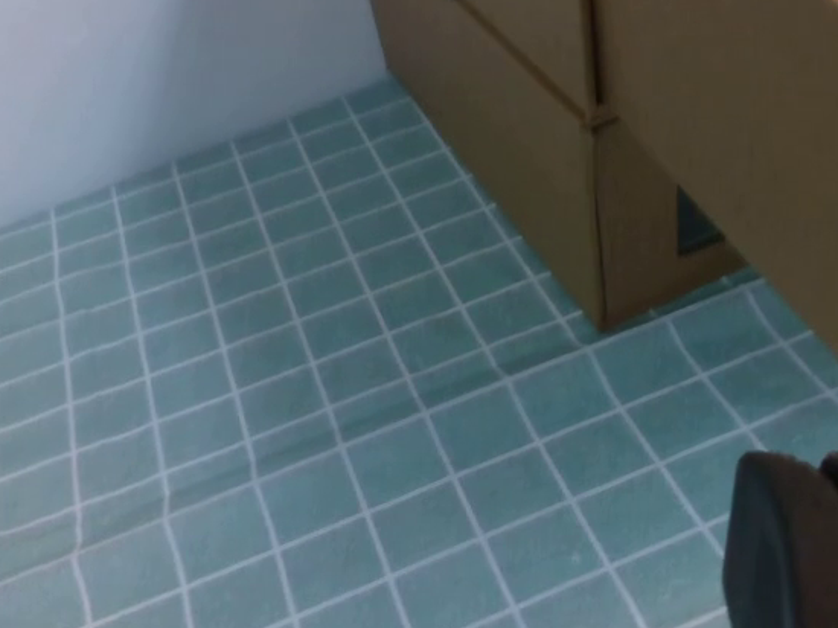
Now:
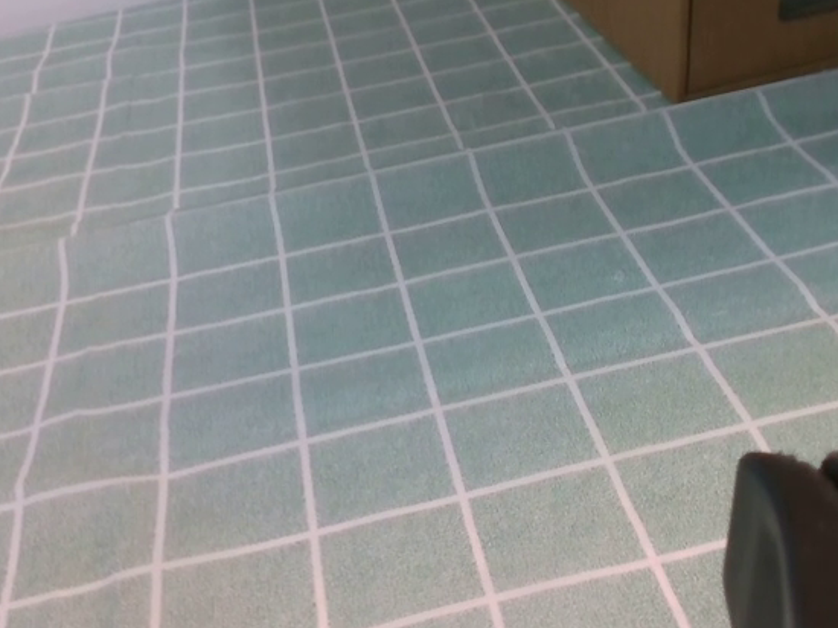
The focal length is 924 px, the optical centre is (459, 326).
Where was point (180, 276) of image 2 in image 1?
[189, 583]
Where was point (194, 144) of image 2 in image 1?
[166, 403]
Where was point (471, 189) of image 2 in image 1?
[434, 453]
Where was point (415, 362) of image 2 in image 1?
out of view
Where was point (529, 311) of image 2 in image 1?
[505, 605]
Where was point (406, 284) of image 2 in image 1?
[393, 577]
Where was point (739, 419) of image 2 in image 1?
out of view
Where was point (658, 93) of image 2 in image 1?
[581, 313]
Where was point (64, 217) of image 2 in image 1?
[65, 514]
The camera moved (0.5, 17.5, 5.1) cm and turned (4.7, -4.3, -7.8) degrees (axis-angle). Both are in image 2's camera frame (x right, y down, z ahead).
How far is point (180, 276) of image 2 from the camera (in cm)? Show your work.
Same point in image 1: (189, 583)
Lens distortion: small
With the camera's turn undone = (189, 583) rotated by (-4.7, 4.3, 7.8) degrees = (220, 625)
Parallax in y = 625 - 276 = 349 px
Pixels from centre = 625 - 326 = 299 px
Depth = (focal length * move down - pixels from centre * move ahead) / parallax = (924 * 17.5 - 299 * 5.1) / 349 = (16170 - 1524.9) / 349 = 14645.1 / 349 = 42.0 cm
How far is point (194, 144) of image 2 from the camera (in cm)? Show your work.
Same point in image 1: (166, 403)
Lens distortion: small
With the camera's turn undone = (166, 403) rotated by (-4.7, 4.3, 7.8) degrees = (226, 442)
Parallax in y = 442 - 144 = 298 px
Pixels from centre = 442 - 326 = 116 px
Depth = (focal length * move down - pixels from centre * move ahead) / parallax = (924 * 17.5 - 116 * 5.1) / 298 = (16170 - 591.6) / 298 = 15578.4 / 298 = 52.3 cm
